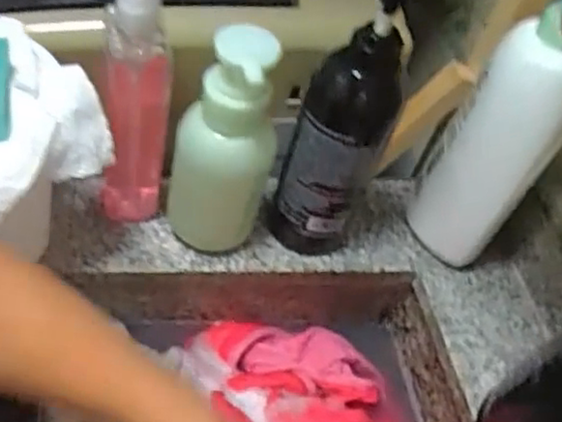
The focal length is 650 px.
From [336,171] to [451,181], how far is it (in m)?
0.11

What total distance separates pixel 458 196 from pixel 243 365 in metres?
0.23

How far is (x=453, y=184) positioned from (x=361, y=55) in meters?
0.16

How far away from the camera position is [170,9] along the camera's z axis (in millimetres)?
516

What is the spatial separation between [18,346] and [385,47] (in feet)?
0.95

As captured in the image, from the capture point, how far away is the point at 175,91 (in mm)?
545

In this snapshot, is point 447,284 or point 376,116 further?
point 447,284

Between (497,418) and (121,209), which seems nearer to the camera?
(497,418)

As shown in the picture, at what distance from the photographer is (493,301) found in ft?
1.94

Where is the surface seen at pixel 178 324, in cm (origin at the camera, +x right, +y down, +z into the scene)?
(-9.7, 10.5, 61.3)

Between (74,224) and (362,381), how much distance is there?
0.28 meters

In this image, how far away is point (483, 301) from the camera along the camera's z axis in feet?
1.93

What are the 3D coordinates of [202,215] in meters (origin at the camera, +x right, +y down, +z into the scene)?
(-0.064, 0.003, 0.529)

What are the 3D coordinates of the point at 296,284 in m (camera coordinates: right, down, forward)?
(0.010, 0.061, 0.579)

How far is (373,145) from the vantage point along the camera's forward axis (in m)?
0.48

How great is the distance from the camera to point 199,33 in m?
0.51

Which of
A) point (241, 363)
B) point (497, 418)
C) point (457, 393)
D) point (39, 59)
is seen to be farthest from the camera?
point (241, 363)

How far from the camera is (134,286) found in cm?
54.8

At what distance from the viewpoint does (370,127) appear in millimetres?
468

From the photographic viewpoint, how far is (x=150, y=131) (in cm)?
51.0

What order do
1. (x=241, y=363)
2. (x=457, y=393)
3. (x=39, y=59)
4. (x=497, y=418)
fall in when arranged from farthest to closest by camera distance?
(x=241, y=363) > (x=457, y=393) > (x=497, y=418) > (x=39, y=59)

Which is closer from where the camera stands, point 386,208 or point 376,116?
point 376,116

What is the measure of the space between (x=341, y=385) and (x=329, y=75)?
0.28 m
